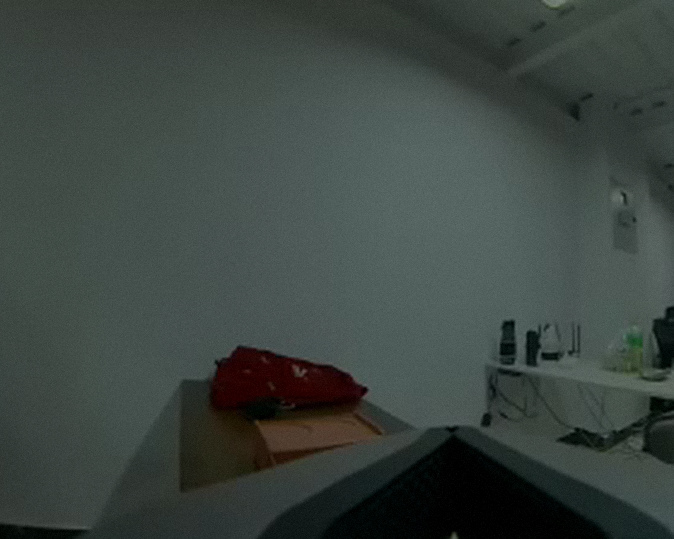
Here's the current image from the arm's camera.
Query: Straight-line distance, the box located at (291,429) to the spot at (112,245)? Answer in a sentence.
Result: My estimate is 0.97 m.
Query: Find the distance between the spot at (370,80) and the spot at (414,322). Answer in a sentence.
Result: I get 1.22 m.
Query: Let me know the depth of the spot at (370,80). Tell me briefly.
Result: Approximately 1.70 m.
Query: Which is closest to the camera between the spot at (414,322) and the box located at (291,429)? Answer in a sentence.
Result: The box located at (291,429) sits closer.
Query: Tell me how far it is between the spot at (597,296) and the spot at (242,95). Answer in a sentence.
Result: I'd say 2.52 m.
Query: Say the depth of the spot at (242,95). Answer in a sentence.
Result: I'd estimate 1.46 m.
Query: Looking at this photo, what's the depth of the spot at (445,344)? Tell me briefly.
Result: Roughly 1.79 m from the viewpoint.
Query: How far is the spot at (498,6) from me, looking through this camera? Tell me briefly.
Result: Estimated at 1.74 m.
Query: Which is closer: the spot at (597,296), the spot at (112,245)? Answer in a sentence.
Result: The nearer one is the spot at (112,245).
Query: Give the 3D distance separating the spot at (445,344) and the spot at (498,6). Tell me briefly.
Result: Somewhere around 2.02 m.
